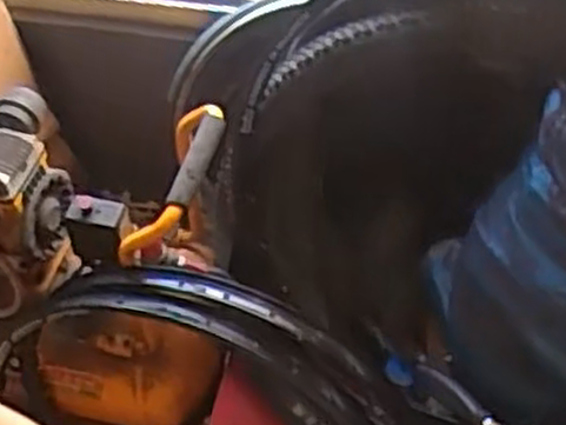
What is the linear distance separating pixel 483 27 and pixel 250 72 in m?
0.400

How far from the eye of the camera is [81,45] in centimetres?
142.5

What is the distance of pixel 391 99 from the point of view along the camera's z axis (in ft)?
3.756

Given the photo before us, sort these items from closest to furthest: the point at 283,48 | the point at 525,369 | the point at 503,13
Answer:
the point at 503,13 < the point at 283,48 < the point at 525,369

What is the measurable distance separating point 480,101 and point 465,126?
0.057 metres

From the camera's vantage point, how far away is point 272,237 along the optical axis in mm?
1194

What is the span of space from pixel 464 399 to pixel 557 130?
375 mm

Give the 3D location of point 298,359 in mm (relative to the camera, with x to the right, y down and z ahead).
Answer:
(17, 163, 996)

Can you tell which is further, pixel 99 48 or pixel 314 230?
pixel 99 48

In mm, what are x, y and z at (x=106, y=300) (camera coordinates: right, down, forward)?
(-201, 101, 1038)

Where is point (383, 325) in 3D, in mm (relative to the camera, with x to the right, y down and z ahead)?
(143, 161, 1274)

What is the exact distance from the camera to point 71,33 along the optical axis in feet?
4.643

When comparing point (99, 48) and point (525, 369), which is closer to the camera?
point (525, 369)

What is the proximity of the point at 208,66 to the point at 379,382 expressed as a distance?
0.514 metres

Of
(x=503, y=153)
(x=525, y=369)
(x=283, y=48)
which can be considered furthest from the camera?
(x=503, y=153)

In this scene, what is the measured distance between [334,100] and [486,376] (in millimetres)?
429

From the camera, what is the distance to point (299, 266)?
1227 millimetres

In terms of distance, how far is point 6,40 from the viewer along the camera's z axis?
1.364 m

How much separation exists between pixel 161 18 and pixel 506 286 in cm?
66.1

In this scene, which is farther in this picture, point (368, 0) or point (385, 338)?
point (385, 338)

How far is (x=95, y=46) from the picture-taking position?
1.419 metres

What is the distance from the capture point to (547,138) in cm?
109.2

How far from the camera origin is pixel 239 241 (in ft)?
3.965
